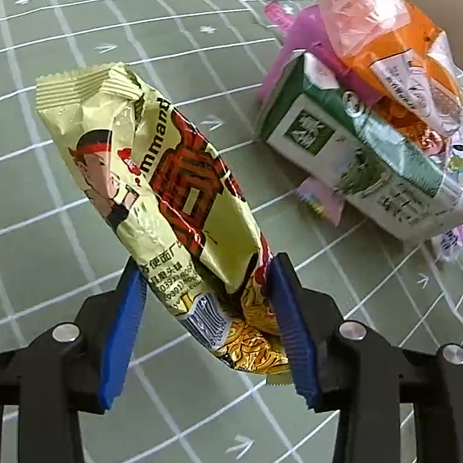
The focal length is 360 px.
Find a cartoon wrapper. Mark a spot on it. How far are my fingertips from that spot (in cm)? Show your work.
Where the fingertips would meet: pixel (205, 273), depth ≈ 13.1 cm
Cartoon wrapper: pixel (172, 201), depth ≈ 11.6 cm
Forward = object depth - fingertip depth = 11.6 - 13.1 = -1.5 cm
Right of the fingertips ≈ -1.1 cm
Down from the fingertips ≈ -2.8 cm
Straight-line distance = √(forward² + right² + down²) = √((-1.5)² + (-1.1)² + (-2.8)²) = 3.4 cm
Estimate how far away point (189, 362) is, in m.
0.175
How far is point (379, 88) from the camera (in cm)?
19.1
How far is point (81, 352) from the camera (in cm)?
7.2
